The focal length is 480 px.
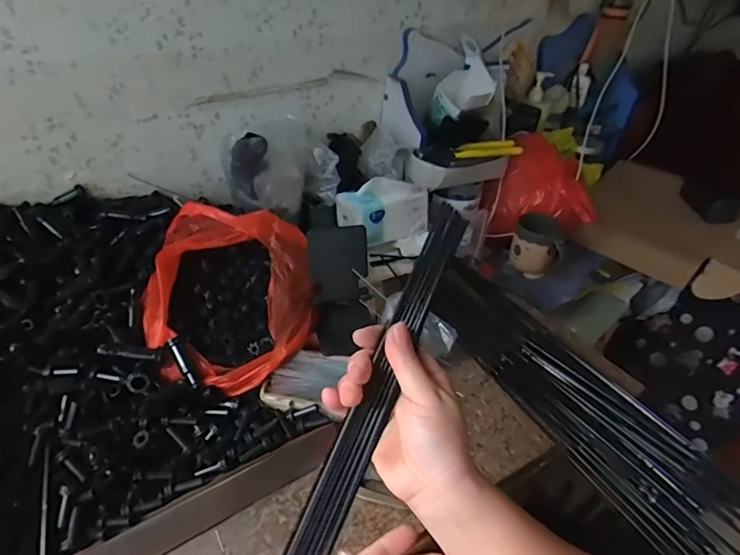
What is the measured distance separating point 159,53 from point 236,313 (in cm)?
42.0

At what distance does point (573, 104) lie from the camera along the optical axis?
4.004ft

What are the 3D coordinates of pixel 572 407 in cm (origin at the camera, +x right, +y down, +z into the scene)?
(25.0, 16.1, 60.2)

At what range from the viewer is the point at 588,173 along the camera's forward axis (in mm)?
1111

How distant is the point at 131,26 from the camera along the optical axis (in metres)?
0.681

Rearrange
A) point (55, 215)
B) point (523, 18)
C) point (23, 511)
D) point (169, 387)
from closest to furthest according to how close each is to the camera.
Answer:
point (23, 511)
point (169, 387)
point (55, 215)
point (523, 18)

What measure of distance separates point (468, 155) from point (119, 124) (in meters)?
0.607

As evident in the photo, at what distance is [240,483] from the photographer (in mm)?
499

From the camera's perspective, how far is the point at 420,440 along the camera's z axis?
294 millimetres

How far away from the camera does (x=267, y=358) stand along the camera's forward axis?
22.09 inches

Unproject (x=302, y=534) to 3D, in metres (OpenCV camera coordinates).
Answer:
(-0.046, 0.173, 0.315)

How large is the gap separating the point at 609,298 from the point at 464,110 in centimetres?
52.0

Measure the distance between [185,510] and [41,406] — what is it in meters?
0.201

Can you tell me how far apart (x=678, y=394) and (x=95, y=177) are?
4.654 feet

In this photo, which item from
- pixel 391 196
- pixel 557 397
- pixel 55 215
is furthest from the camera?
pixel 391 196

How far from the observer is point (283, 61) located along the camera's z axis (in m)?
0.827

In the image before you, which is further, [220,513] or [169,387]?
[169,387]

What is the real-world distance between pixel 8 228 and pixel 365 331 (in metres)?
0.628

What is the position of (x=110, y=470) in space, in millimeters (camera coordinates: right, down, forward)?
(-266, 198, 472)

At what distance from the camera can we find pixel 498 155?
937 mm

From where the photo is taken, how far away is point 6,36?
0.607 meters

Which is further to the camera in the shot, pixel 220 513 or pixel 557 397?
pixel 557 397

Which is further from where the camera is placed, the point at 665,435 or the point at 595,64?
the point at 595,64
